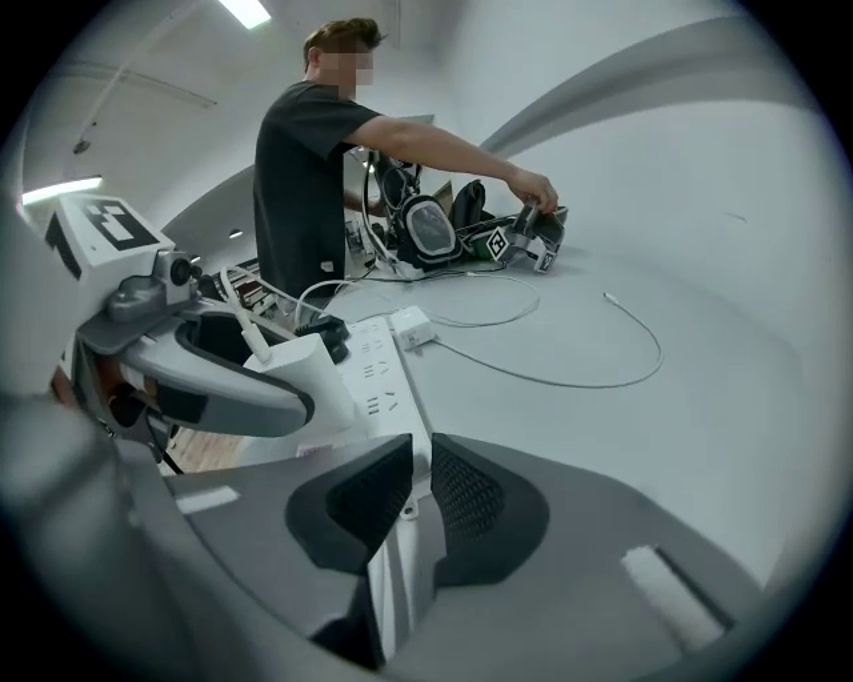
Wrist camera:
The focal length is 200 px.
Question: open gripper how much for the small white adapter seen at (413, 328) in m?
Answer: roughly 0.043 metres

